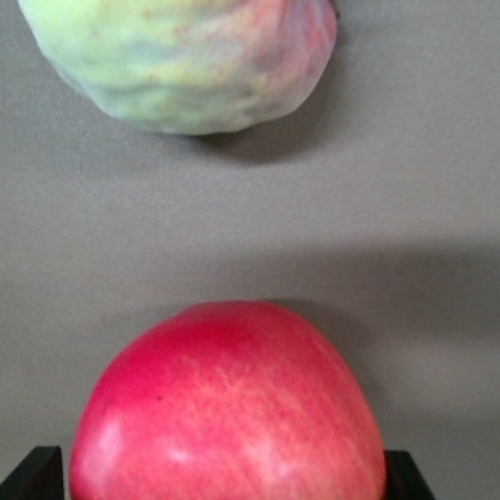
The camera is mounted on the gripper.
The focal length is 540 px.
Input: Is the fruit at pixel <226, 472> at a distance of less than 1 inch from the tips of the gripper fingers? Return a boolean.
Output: False
